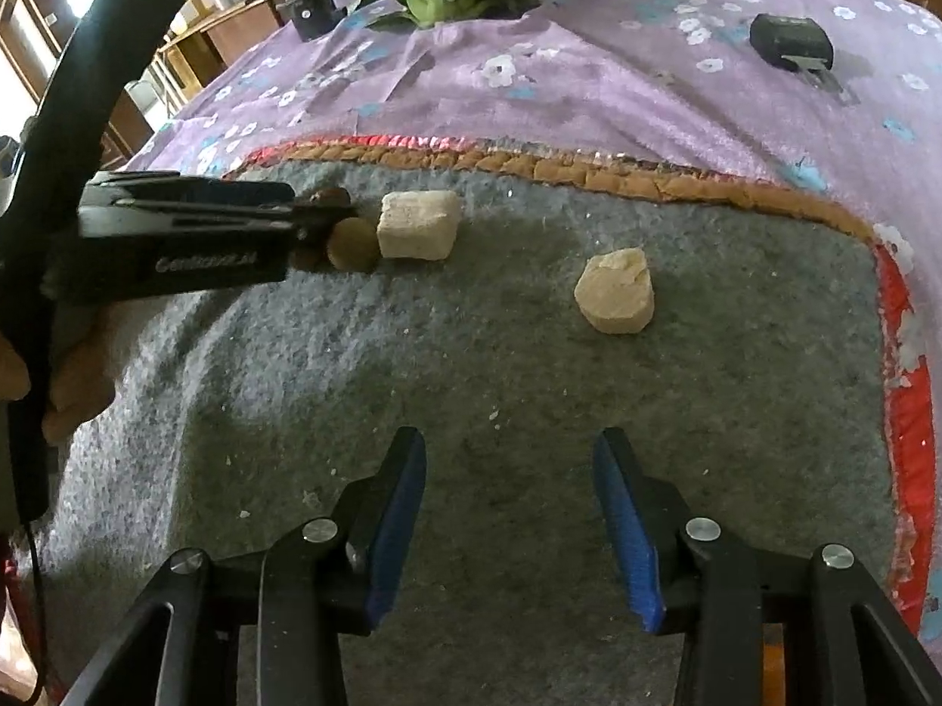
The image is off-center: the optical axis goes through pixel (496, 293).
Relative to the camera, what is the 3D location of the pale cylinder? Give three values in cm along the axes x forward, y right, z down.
(16.8, -3.1, -3.6)
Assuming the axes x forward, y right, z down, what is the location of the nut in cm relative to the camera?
(18.2, -6.1, -3.2)
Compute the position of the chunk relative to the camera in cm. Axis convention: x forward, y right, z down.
(14.5, 3.5, -1.0)
